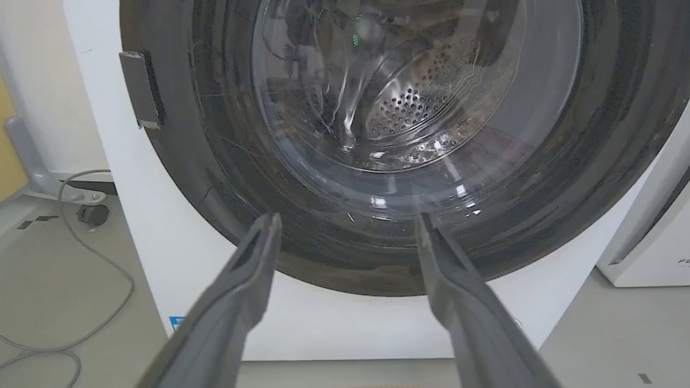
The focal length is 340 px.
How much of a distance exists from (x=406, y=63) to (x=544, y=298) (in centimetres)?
39.9

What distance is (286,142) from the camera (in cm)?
36.8

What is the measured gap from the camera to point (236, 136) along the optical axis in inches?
12.93

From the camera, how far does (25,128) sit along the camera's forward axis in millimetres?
835

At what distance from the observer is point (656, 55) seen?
0.915 ft

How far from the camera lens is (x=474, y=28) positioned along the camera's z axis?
1.114ft

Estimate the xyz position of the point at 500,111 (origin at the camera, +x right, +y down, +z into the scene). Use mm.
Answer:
(174, -93, 381)

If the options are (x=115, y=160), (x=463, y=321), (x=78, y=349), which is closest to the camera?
(x=463, y=321)

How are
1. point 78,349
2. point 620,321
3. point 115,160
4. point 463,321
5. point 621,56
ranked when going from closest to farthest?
point 463,321, point 621,56, point 115,160, point 78,349, point 620,321

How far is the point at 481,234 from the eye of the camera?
38.5cm

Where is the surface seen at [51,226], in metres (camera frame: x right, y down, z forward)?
(-0.756, 0.085, 0.870)

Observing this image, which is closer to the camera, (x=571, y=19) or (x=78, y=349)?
(x=571, y=19)

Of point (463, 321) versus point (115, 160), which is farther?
point (115, 160)

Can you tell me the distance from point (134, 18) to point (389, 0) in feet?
0.699

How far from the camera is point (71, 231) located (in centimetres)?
84.0

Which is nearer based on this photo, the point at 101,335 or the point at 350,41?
the point at 350,41

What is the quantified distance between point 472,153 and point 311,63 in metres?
0.210

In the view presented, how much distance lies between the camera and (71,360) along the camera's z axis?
22.35 inches

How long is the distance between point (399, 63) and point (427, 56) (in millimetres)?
29

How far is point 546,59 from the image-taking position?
33.5cm

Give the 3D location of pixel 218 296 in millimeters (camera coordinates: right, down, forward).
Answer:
(-29, 23, 77)

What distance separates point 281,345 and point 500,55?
1.618 feet

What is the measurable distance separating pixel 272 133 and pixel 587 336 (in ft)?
2.396
